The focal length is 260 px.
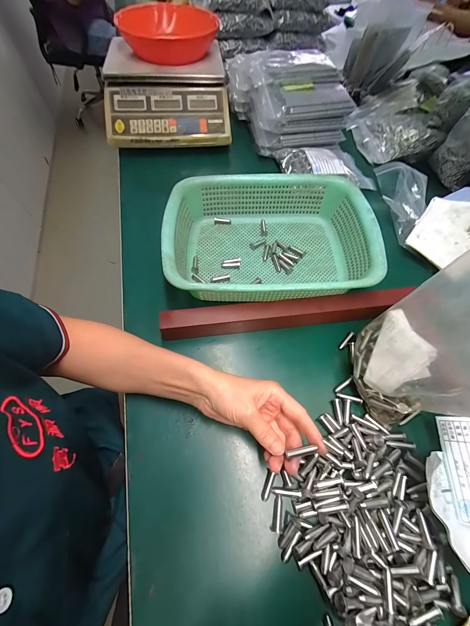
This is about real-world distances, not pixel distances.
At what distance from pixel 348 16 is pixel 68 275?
178.7 cm

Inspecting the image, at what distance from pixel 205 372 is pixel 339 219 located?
34.7cm

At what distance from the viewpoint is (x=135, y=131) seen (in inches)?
20.76

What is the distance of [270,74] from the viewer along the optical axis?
1.708ft

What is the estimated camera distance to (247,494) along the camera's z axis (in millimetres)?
279

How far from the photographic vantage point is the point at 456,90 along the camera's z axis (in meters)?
0.530

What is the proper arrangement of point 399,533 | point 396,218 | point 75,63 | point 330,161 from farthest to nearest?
point 75,63 → point 330,161 → point 396,218 → point 399,533

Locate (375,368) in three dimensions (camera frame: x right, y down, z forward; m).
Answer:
(0.158, 0.063, 0.291)

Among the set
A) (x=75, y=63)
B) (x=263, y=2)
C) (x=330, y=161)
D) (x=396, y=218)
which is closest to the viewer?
(x=396, y=218)

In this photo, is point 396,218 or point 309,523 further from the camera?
point 396,218

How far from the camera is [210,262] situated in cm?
42.7

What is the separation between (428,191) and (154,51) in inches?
21.56

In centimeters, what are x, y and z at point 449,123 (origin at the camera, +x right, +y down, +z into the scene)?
(44.9, -39.6, 54.3)

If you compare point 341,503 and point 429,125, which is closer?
point 341,503

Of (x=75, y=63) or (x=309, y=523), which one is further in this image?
(x=75, y=63)

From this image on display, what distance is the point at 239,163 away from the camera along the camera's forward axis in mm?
611

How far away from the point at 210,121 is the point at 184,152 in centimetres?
8.0

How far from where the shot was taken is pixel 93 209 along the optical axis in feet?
4.517

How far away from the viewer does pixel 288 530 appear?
25.6cm

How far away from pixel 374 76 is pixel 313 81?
0.891ft

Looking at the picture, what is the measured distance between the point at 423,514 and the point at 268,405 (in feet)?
0.631

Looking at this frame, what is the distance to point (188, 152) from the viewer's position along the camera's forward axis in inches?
22.15

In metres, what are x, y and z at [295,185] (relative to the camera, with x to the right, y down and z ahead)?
(0.101, -0.211, 0.430)
